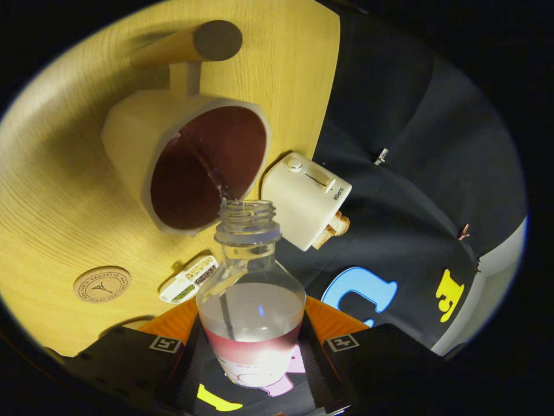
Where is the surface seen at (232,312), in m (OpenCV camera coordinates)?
(-0.020, 0.059, 0.078)

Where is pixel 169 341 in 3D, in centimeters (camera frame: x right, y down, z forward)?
(-4.8, 7.2, 5.6)

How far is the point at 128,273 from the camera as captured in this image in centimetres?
19.3

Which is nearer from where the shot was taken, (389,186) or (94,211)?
(94,211)

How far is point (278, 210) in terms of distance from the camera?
0.399 metres

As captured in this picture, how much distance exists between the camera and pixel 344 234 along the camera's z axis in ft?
2.334

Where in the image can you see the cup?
(182,162)

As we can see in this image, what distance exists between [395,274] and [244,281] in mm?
787

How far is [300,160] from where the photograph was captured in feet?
1.261

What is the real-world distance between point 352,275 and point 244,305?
0.656 m

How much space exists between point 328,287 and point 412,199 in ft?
2.405

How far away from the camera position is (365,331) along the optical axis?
6.9 centimetres

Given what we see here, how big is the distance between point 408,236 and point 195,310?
93.0 centimetres

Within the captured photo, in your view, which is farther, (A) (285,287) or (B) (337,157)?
(B) (337,157)

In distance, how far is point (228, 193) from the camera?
12.2 centimetres

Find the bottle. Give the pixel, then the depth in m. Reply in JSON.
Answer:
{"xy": [250, 300], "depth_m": 0.081}

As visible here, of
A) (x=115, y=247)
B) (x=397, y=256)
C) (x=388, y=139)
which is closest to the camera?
(x=115, y=247)

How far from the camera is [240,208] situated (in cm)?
8.8

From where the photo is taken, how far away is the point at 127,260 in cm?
18.2
